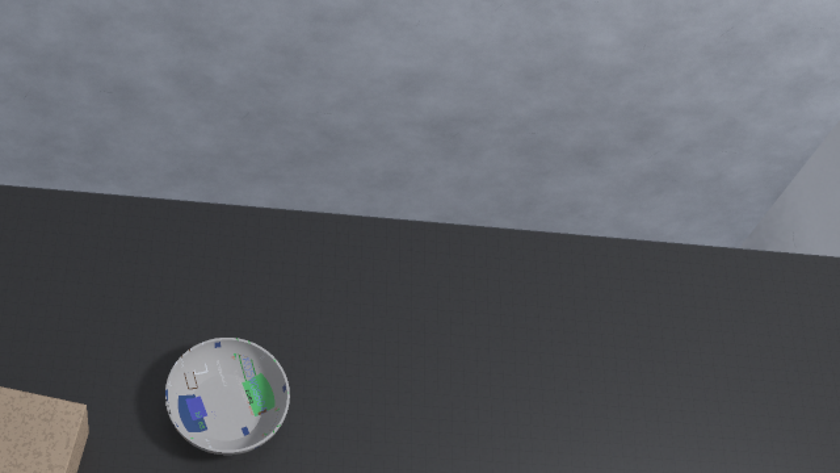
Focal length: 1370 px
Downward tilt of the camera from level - 59 degrees
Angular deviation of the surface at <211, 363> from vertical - 45 degrees
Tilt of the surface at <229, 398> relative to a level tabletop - 0 degrees
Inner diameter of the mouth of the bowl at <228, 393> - 78 millimeters
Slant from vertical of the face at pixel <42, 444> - 90 degrees
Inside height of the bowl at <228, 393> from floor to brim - 23 millimeters
